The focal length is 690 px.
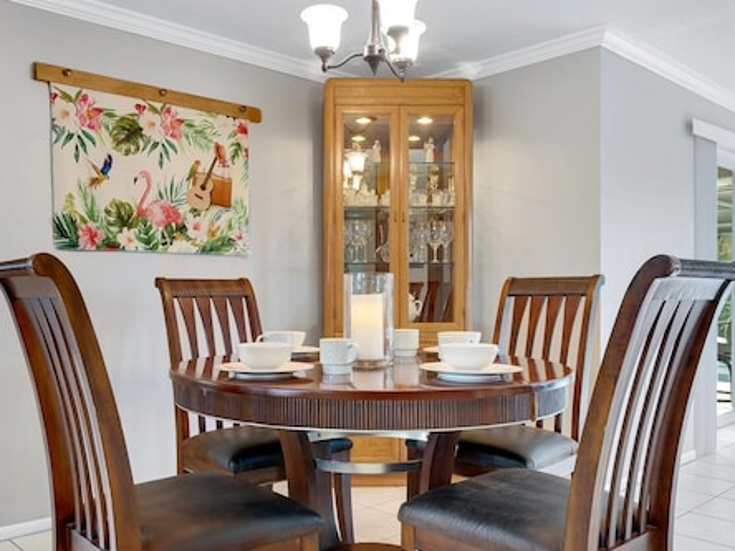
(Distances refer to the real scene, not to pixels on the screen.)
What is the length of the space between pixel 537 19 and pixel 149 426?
2.60m

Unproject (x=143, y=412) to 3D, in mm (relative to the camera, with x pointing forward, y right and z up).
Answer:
(3078, -1027, -629)

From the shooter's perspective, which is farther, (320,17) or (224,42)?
(224,42)

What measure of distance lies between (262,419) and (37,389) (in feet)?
1.70

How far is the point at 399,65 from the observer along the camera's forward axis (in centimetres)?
218

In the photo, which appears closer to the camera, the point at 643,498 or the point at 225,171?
the point at 643,498

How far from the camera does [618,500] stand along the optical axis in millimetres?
1450

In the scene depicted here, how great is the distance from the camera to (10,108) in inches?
106

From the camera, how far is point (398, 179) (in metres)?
3.67

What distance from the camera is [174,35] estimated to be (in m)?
3.22

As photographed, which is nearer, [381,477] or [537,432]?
[537,432]

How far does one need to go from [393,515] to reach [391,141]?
75.0 inches

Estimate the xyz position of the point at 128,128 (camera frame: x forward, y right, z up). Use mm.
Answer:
(3030, -1070, 658)

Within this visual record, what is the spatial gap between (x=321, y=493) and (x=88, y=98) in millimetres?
1995

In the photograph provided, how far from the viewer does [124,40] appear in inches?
121

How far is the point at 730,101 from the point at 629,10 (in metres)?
1.86

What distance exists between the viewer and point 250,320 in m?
2.67

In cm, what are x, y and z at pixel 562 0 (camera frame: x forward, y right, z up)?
(306, 84, 119)

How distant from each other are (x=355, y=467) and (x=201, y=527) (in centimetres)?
57

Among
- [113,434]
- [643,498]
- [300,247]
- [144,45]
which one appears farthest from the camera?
[300,247]

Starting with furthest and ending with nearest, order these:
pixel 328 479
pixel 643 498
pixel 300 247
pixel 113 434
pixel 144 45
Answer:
pixel 300 247, pixel 144 45, pixel 328 479, pixel 643 498, pixel 113 434

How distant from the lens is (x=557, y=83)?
3.59m

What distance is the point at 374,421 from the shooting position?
1.39 m
